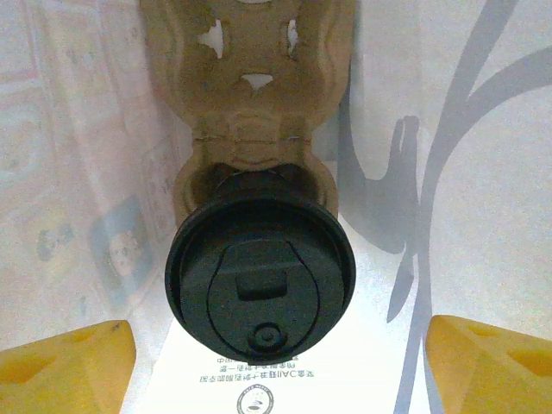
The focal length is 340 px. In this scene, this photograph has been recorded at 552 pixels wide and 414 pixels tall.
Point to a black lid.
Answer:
(259, 277)

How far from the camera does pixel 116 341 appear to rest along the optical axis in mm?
85

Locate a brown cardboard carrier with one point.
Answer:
(254, 95)

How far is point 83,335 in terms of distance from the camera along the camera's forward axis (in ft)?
0.27

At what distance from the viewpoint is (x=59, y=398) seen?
64 millimetres

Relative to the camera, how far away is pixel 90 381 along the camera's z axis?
0.07 m

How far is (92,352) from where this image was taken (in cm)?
7.5

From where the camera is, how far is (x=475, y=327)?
8.1 centimetres

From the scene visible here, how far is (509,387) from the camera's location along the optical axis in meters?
0.06

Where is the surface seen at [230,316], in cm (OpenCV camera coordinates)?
(-1.4, 3.3, 10.1)

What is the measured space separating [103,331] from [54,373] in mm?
18

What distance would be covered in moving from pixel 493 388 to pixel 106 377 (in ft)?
0.28

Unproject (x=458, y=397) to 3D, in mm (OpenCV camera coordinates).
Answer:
(43, 45, 79)

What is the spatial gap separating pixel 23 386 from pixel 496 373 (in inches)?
3.48

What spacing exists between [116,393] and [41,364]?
0.02 meters

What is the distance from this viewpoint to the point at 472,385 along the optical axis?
73 mm
